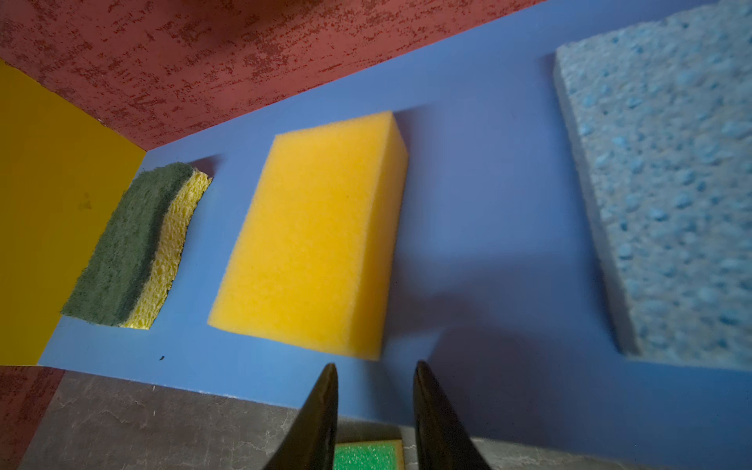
Input: Suppose I rotate this shot 90° clockwise to make it portrait. Will the green-topped sponge seen at <118, 294> sit higher or lower in the frame than the green sponge seen at <372, 452>?
Output: Higher.
Input: If you set aside whichever of the yellow sponge seen at <304, 289> and the green sponge seen at <372, 452> is farther from the camera, is the green sponge seen at <372, 452> what remains?
Output: No.
Input: If an outpainting tool extended the scene outward past the green-topped sponge seen at <118, 294>, away from the yellow sponge seen at <304, 289>, which border would grow, right or left?
Output: Left.
Input: Would the green sponge seen at <372, 452> lead if the green sponge seen at <372, 452> and the yellow sponge seen at <304, 289> got reeled in toward the camera together?
Output: No.
Input: Suppose the photo is turned upside down. Does the green-topped sponge seen at <118, 294> end up nearer the top than the green sponge seen at <372, 452>?
Output: No.
